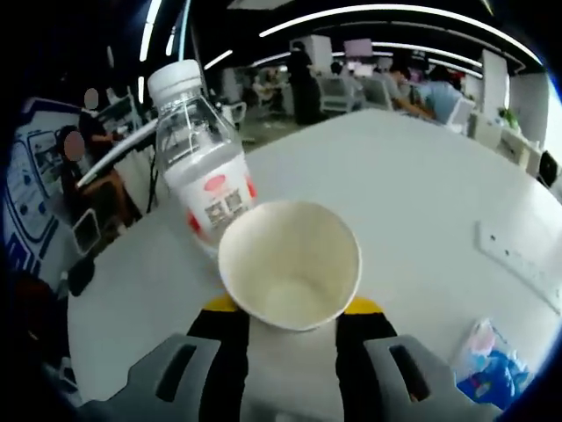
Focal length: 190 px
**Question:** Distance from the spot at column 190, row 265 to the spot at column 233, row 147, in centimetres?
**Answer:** 15.2cm

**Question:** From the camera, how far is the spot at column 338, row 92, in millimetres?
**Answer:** 2016mm

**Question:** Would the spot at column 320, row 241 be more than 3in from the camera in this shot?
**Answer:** yes

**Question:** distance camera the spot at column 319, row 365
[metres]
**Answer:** 0.100m

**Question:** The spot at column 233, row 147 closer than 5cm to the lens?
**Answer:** no

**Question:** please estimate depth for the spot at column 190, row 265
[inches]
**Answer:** 7.3in

